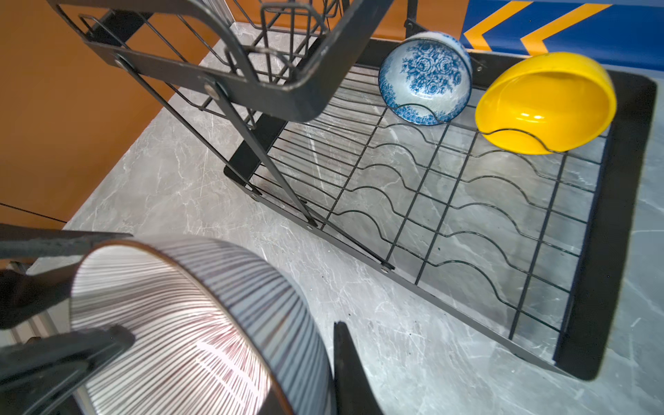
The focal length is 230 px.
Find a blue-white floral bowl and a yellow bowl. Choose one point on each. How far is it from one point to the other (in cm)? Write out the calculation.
Blue-white floral bowl: at (425, 78), depth: about 33.4 cm
Yellow bowl: at (552, 97), depth: about 25.7 cm
Offset in the image plane: about 12.1 cm
Depth offset = 33.4 - 25.7 = 7.7 cm
Straight-line distance = sqrt(offset in the image plane^2 + depth offset^2) = sqrt(12.1^2 + 7.7^2) = 14.3 cm
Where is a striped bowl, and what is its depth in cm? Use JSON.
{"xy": [229, 344], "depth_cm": 12.1}
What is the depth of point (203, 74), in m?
0.107
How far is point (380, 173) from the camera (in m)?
0.338
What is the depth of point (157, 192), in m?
0.452
